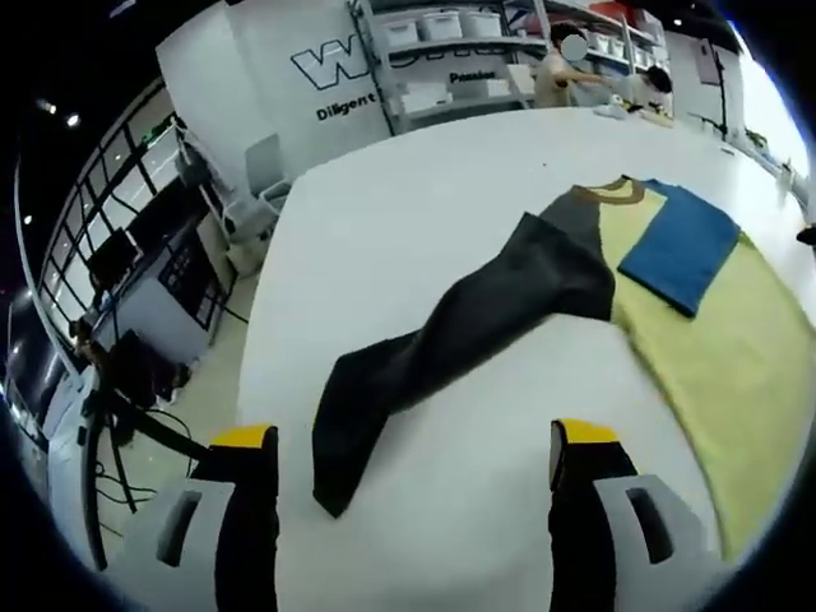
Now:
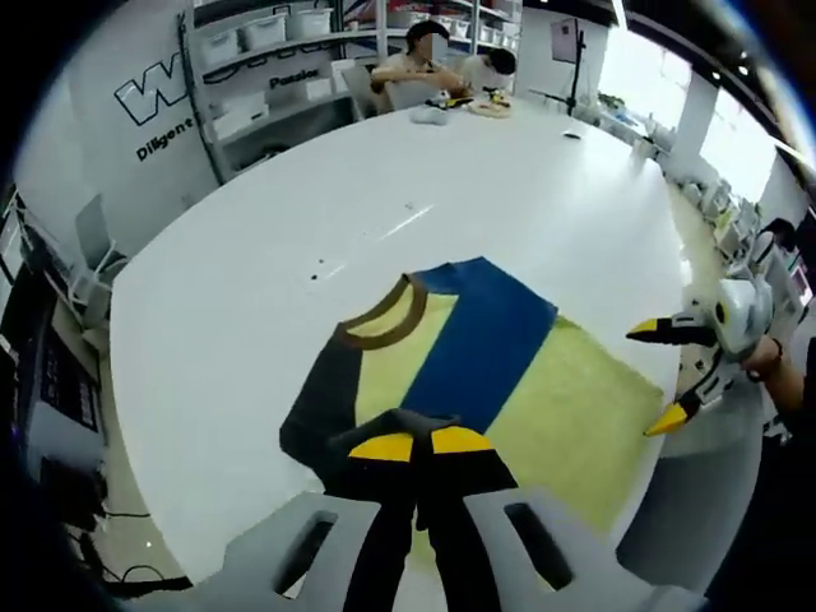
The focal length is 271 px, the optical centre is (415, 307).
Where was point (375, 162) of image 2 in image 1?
[364, 166]
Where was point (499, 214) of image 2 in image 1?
[478, 216]
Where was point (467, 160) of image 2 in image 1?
[460, 175]
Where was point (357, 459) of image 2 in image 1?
on the gripper
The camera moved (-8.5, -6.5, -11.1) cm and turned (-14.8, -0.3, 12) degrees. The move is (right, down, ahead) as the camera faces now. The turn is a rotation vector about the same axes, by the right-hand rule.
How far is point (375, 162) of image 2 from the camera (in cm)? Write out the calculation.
Same point in image 1: (364, 166)
Lens distortion: too large to triangulate
Depth by eye ≈ 51.4 cm
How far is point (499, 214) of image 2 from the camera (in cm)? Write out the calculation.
Same point in image 1: (478, 216)
Lens distortion: small
With the camera's turn undone = (478, 216) rotated by (14.8, 0.3, -12) degrees = (457, 115)
Shift in y = 115 - 214 = -99 px
Pixels from centre = 115 - 307 = -192 px
Depth = (focal length × move down - pixels from centre × move ahead) / shift = (271 × (-6.5) - (-192) × (-11.1)) / (-99) = (-1761.5 - 2131.2) / (-99) = -3892.7 / (-99) = 39.3 cm
